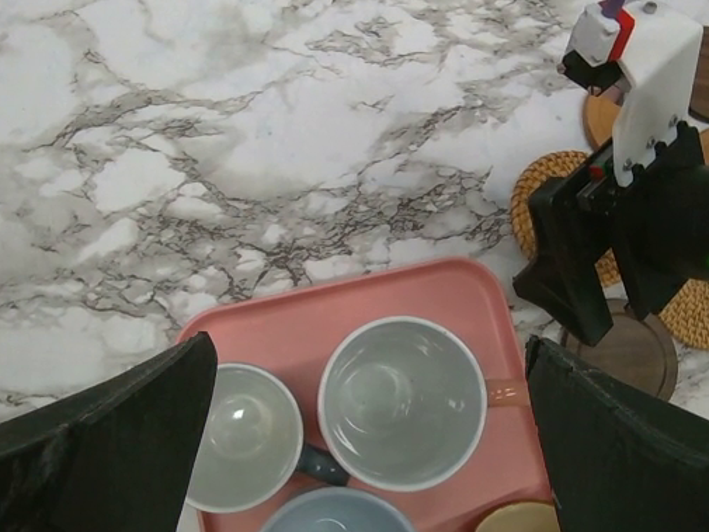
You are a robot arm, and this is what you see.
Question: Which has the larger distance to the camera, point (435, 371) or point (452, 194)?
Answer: Point (452, 194)

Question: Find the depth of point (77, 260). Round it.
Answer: Approx. 36 centimeters

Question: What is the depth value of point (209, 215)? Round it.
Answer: Approx. 38 centimeters

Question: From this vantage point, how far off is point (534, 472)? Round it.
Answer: Approx. 35 centimeters

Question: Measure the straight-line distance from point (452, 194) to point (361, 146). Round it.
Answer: Approx. 7 centimeters

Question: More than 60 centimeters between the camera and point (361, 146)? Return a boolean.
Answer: False

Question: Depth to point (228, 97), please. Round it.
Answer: Approx. 40 centimeters

